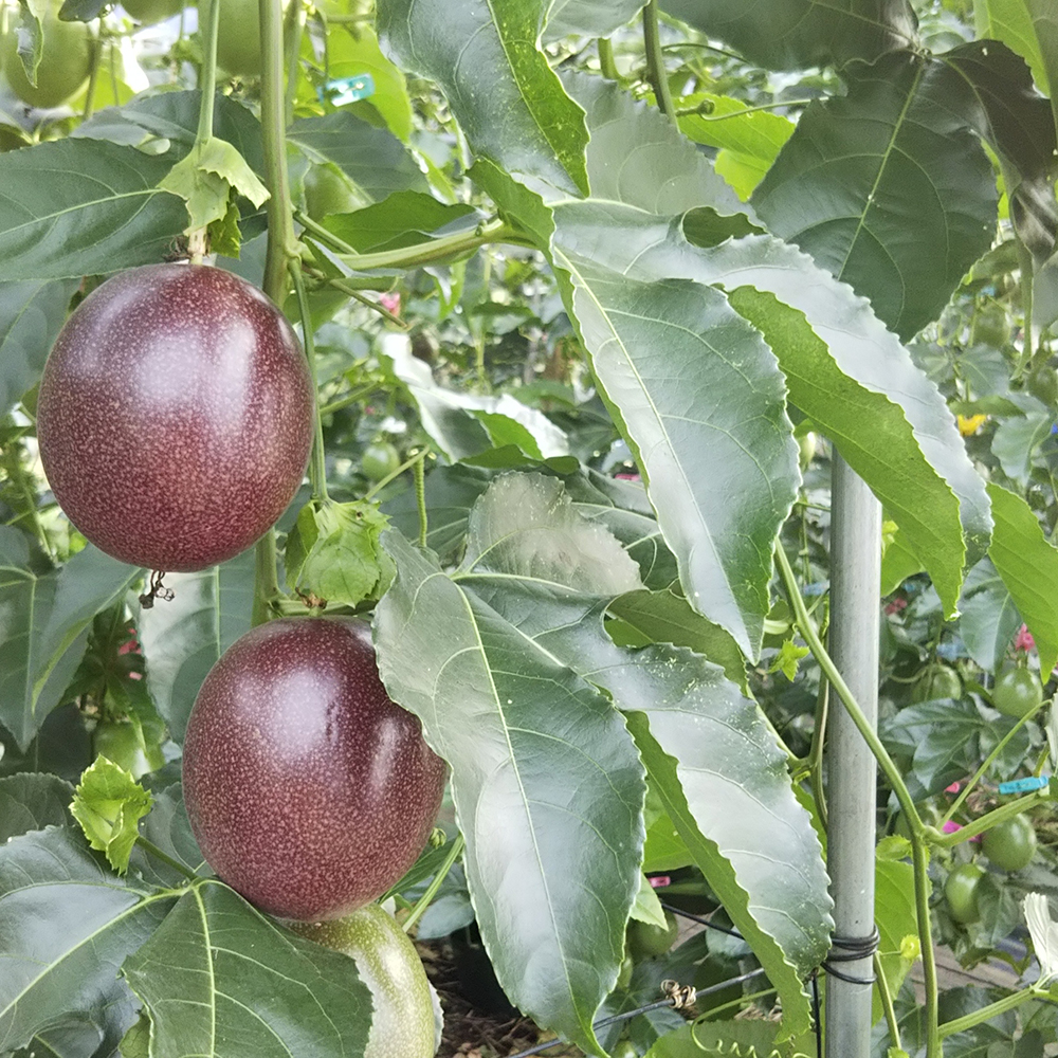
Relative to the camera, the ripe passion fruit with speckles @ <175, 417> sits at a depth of 36.8 centimetres.
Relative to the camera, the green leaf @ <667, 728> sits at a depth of 38.0 centimetres.
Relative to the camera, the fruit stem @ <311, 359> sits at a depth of 41.4 centimetres.
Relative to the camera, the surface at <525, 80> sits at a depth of 33.6 centimetres.
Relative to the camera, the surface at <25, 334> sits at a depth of 51.6 centimetres.
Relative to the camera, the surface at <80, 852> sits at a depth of 40.9 centimetres.
